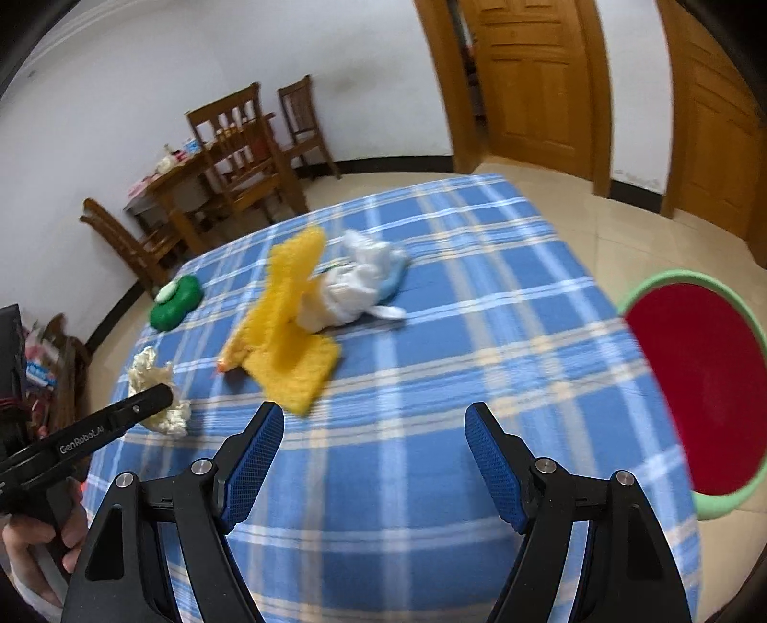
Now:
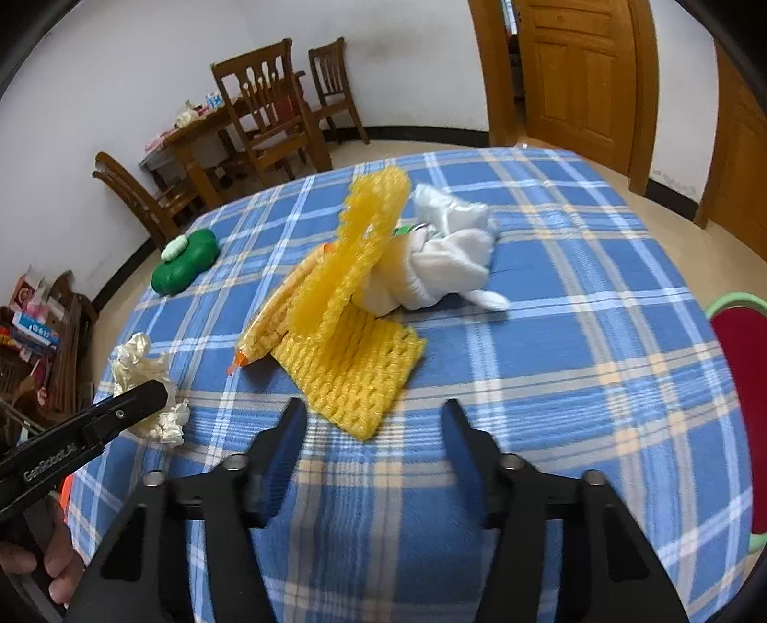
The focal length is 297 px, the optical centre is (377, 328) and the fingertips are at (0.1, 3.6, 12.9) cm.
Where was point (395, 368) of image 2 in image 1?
[318, 367]
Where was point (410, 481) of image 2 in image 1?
[331, 442]
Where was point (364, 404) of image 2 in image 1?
[298, 392]
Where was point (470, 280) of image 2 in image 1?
[366, 300]
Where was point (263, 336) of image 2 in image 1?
[235, 352]
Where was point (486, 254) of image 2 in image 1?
[374, 280]
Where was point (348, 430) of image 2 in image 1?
[289, 410]
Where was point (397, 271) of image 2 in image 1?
[318, 299]
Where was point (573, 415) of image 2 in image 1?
[453, 389]
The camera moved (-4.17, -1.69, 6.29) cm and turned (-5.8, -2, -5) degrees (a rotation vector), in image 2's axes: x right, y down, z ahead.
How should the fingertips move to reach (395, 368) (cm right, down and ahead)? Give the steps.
Same point in image 1: (318, 367)
Lens distortion: small
Without the rotation = (318, 367) rotated by (5.8, 2, 5) degrees = (327, 332)
Disparity in x = 327 − 395 = -68 px
Pixels from centre = 327 − 377 = -50 px
Depth = (focal length × move right − pixels from centre × move ahead) ÷ disparity = (297 × (-4.17) − (-50) × 6.29) ÷ (-68) = (-1238.49 − (-314.5)) ÷ (-68) = -923.99 ÷ (-68) = 13.6 cm
Right of the camera = (x − centre x) × depth ÷ focal length = (395 − 377) × 13.6 ÷ 297 = 0.8 cm
Down from the camera = (y − centre y) × depth ÷ focal length = (368 − 328) × 13.6 ÷ 297 = 1.8 cm
Offset = (right, down, depth) − fingertips = (0.8, 1.8, 13.6) − (0.1, 3.6, 12.9) = (0.7, -1.8, 0.7) cm
Is that point where the fingertips would close? maybe
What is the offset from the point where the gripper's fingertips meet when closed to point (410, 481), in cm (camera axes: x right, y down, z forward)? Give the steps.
Same point in image 1: (331, 442)
Lens distortion: too large to triangulate
Depth ≈ 11.6 cm
Right of the camera ≈ 1.4 cm
Down from the camera ≈ 6.7 cm
Offset = (right, down, depth) − fingertips = (1.4, 6.7, 11.6) − (0.1, 3.6, 12.9) = (1.3, 3.1, -1.3) cm
Is that point where the fingertips would close? no
